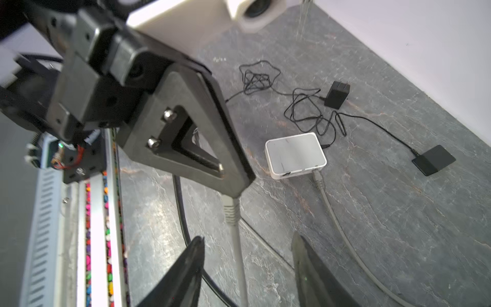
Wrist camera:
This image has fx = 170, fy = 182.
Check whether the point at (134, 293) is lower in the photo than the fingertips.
Yep.
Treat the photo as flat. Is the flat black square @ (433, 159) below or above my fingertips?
In the photo, the flat black square @ (433, 159) is above the fingertips.
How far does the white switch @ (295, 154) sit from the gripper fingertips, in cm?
My estimate: 24.9 cm.
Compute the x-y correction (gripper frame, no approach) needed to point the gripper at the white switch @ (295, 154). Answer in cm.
The sideways and vertical offset from the gripper's axis to the white switch @ (295, 154) is 9.3 cm right and 6.8 cm down.
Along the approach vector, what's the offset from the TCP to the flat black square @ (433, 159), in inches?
8.1 in forward.
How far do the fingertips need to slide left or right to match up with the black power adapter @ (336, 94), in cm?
About 19.6 cm right, I think.
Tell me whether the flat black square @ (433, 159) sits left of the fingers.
nope
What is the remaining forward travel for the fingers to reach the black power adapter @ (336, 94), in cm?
Something like 31.6 cm.
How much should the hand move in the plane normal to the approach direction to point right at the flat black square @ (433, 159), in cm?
It's 34.0 cm right and 7.2 cm down in the gripper's frame.
